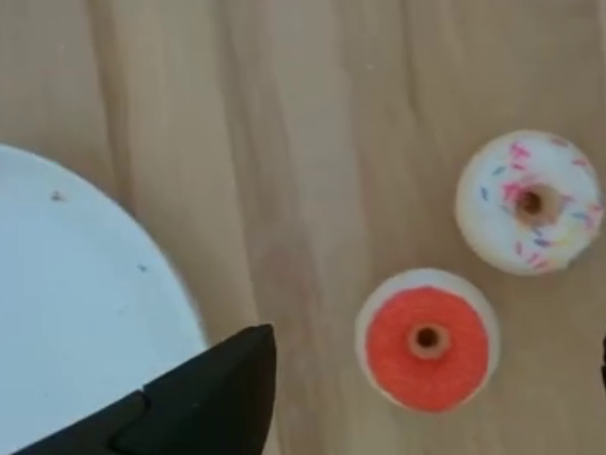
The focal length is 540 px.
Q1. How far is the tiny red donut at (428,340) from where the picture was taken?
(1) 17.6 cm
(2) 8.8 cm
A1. 1

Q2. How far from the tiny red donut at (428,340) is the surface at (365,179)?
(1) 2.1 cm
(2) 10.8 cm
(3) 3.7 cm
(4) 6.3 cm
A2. 4

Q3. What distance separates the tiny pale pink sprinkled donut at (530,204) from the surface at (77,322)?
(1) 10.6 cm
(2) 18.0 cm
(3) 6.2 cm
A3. 2

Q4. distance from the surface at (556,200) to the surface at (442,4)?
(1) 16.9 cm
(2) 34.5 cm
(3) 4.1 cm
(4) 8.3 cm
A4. 4

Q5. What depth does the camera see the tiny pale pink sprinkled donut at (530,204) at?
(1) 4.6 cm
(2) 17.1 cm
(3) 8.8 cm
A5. 2

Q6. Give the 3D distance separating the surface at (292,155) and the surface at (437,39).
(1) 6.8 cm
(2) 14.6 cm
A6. 1

